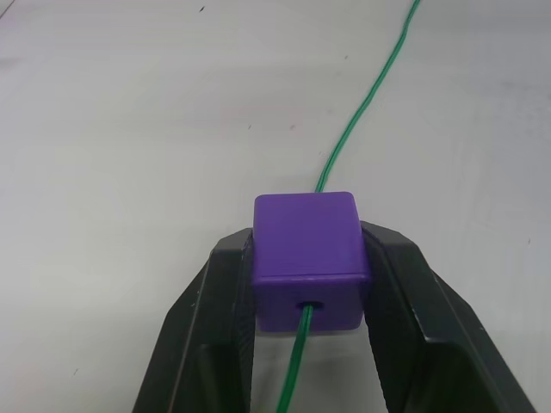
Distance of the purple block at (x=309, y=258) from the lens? 3.2 in
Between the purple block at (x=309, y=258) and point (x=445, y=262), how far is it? 2.2 in
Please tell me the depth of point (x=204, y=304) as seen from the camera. 2.5 in
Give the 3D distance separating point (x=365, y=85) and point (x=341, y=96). 0.5 in
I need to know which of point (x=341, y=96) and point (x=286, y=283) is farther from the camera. point (x=341, y=96)
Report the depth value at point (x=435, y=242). 4.5 in
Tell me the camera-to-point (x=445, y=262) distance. 4.4 in
